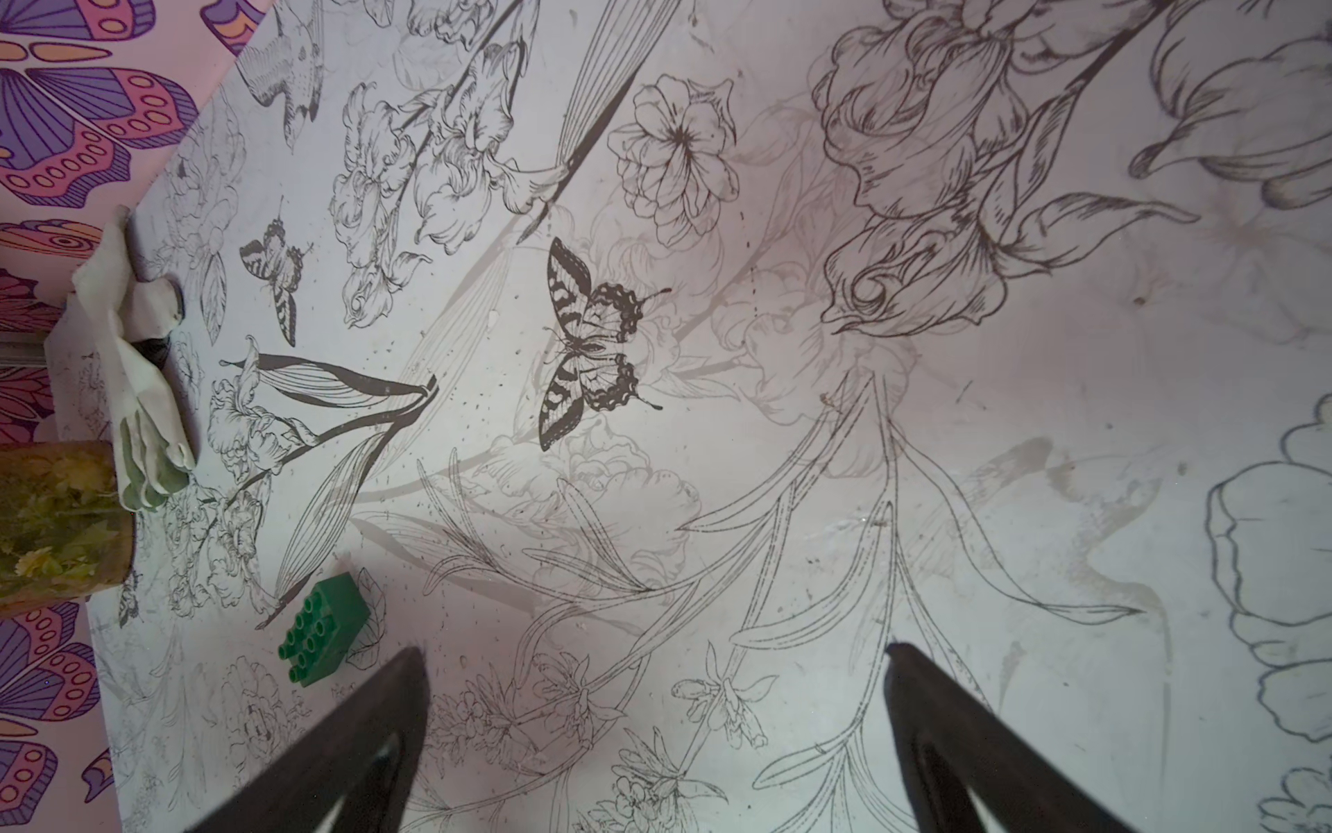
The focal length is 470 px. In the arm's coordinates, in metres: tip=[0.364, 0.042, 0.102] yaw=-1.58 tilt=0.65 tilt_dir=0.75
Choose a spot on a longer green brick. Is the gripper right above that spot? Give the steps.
Longer green brick: at (325, 628)
Going straight down, the gripper lands at: (771, 550)
Error right in the picture ~ -0.255 m
Error up in the picture ~ -0.073 m
Picture right, in the arm's axes = (cos(yaw), sin(yaw)) = (cos(-1.58), sin(-1.58)) = (-0.009, -1.000)
Picture up, in the arm's axes = (-sin(yaw), cos(yaw)) = (1.000, -0.009)
Move = error right * picture right + error up * picture up = -0.255 * (-0.009, -1.000) + (-0.073) * (1.000, -0.009) = (-0.071, 0.256) m
Goal = tip + move = (0.364, 0.042) + (-0.071, 0.256) = (0.293, 0.298) m
Length of the move = sqrt((-0.071)**2 + 0.256**2) = 0.266 m
Lined up (within 0.02 m)? 0.266 >= 0.02, so no
